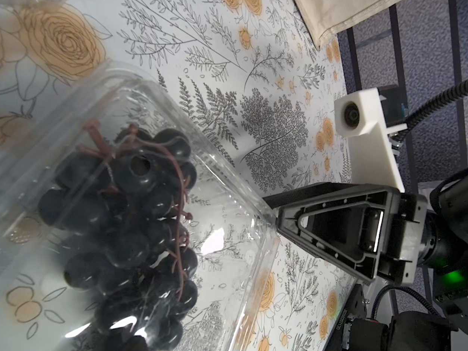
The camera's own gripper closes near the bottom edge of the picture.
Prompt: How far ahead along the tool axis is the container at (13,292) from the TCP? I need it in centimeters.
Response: 2.6

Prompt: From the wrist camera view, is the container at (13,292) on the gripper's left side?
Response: yes

